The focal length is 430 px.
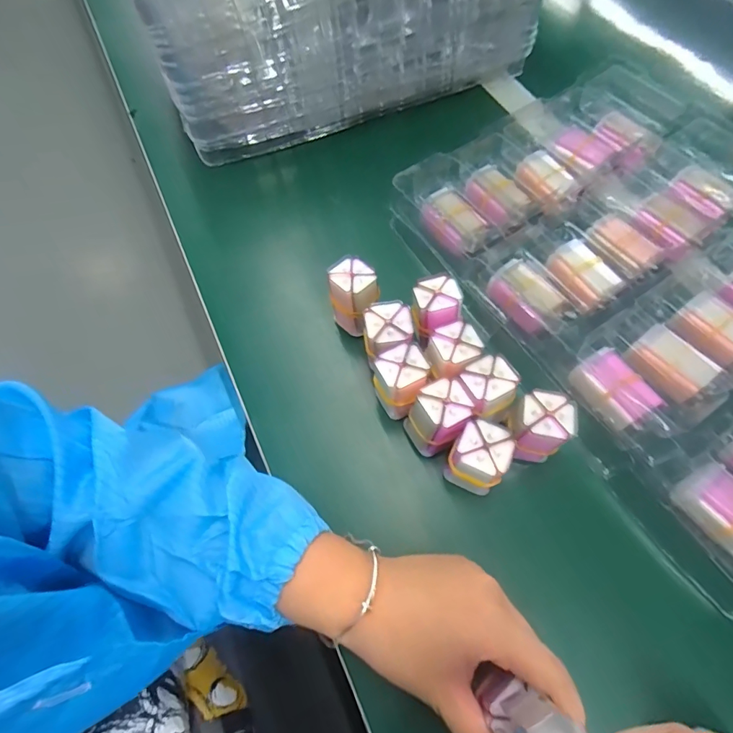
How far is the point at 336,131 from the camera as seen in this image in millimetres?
495

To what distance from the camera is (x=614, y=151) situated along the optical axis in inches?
15.85

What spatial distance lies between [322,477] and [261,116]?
14.55 inches

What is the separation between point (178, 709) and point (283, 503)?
0.12 metres

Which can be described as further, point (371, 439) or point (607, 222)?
point (607, 222)

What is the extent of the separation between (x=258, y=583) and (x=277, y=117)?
1.438 feet

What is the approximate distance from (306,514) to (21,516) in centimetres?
15.4

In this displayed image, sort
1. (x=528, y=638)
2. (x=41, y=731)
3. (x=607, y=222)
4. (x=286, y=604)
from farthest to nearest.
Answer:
(x=607, y=222) → (x=286, y=604) → (x=528, y=638) → (x=41, y=731)

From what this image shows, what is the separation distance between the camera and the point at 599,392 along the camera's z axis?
0.32 metres

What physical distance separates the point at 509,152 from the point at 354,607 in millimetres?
413

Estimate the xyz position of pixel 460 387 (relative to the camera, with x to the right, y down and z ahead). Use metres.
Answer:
(0.064, 0.015, 0.293)

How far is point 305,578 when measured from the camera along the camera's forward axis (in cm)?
24.8

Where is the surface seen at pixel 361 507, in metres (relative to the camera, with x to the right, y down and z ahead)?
(-0.004, 0.107, 0.327)

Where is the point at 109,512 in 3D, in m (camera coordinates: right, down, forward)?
(-0.142, 0.081, 0.238)

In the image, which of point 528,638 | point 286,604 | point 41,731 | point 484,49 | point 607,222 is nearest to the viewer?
point 41,731

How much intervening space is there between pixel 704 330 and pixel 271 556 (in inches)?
14.20

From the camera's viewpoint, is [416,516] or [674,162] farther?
[674,162]

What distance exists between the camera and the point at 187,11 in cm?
35.1

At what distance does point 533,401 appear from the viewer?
0.29m

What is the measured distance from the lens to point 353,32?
41.9 centimetres

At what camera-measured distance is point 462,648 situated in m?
0.23

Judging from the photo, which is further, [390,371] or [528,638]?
[390,371]

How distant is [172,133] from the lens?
0.49 metres
